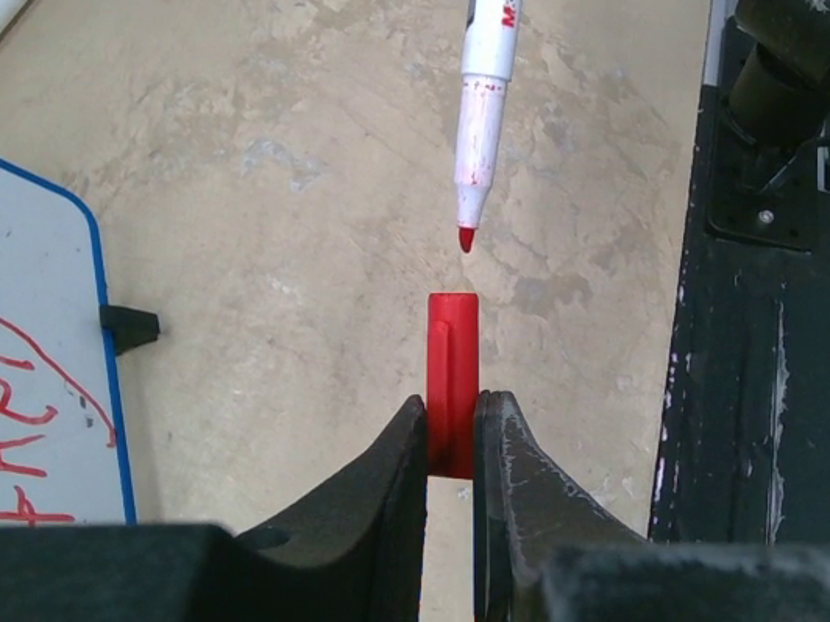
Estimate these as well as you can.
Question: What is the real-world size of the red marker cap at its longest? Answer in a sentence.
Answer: In the real world, the longest dimension of the red marker cap is about 3.7 centimetres.

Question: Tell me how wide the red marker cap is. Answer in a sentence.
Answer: A grasp on the red marker cap requires a jaw opening of about 1.0 centimetres.

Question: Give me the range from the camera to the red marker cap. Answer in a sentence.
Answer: From where the picture was taken, the red marker cap is about 13.7 centimetres away.

